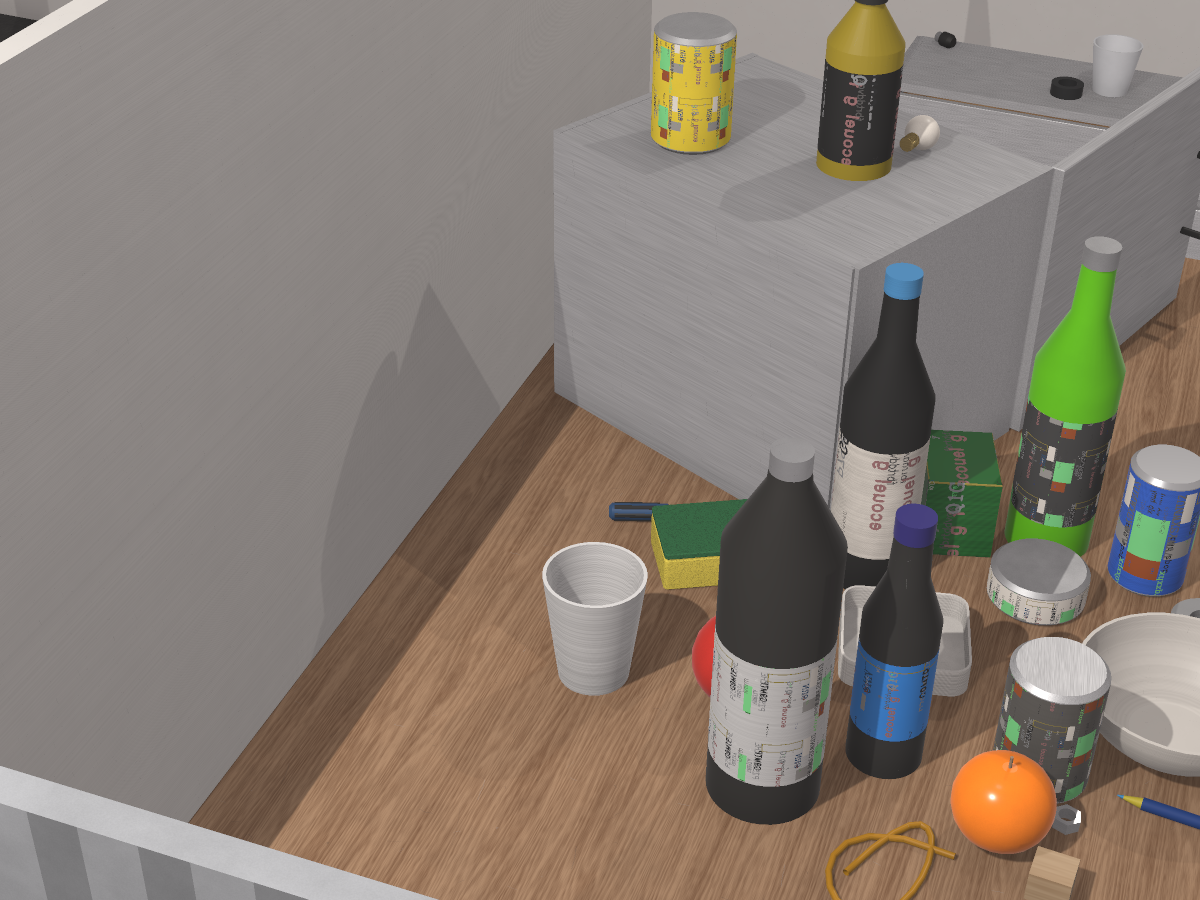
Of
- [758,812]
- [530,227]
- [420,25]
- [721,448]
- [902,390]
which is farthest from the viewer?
[530,227]

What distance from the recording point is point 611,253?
5.479ft

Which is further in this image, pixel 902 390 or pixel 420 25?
pixel 420 25

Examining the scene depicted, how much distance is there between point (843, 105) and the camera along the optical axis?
5.090 ft

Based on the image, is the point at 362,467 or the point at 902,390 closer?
the point at 902,390

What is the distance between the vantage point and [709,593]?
156.1 cm

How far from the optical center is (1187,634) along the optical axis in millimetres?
1456

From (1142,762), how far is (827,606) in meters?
0.314

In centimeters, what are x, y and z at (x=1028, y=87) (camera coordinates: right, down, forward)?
(70.6, -59.7, 294.4)

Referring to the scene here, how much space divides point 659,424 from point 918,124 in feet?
1.213

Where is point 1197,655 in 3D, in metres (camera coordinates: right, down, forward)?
(0.487, 0.167, 1.456)

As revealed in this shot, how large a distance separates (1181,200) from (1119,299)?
13.5 cm

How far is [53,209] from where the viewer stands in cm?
110.5

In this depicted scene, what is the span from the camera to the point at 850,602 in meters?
1.538

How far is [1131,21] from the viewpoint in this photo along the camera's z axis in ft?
11.620

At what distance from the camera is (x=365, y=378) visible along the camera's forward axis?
1.597 m

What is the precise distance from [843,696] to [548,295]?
2.384 feet

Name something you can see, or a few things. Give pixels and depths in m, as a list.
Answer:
- block [1051,876]: 1.266 m
- can [1055,709]: 1.300 m
